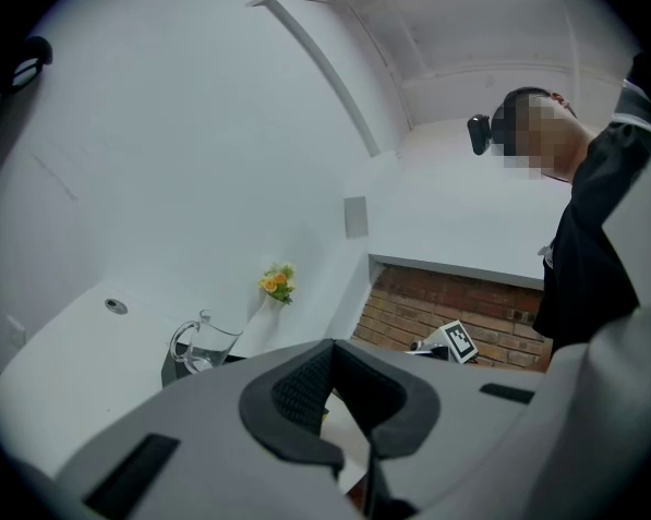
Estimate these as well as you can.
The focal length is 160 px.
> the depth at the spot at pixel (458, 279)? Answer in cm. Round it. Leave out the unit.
62
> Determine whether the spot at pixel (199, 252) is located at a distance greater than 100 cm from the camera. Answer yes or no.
No.
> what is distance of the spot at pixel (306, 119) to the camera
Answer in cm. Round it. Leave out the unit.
62
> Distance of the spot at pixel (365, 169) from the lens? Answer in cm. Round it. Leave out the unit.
89
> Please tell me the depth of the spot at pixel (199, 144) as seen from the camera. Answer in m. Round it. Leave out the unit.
0.39
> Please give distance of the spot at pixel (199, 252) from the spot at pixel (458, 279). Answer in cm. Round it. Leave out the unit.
103
